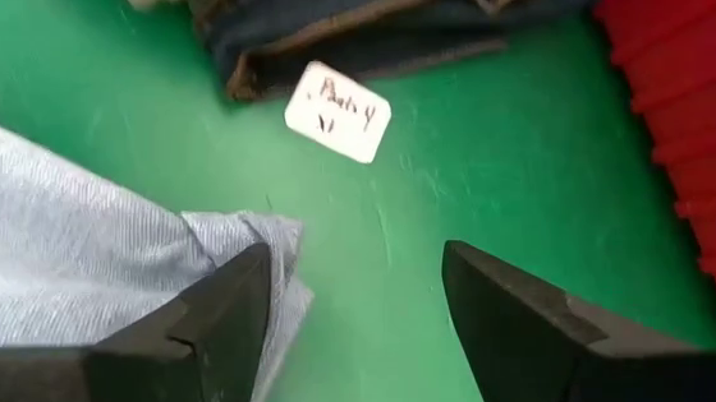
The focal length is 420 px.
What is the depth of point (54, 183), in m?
0.13
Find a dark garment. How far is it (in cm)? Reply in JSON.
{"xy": [380, 22], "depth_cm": 18.5}
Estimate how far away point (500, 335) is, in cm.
7.9
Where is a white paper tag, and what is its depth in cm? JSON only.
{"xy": [336, 111], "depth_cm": 21.0}
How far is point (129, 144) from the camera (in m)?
0.19
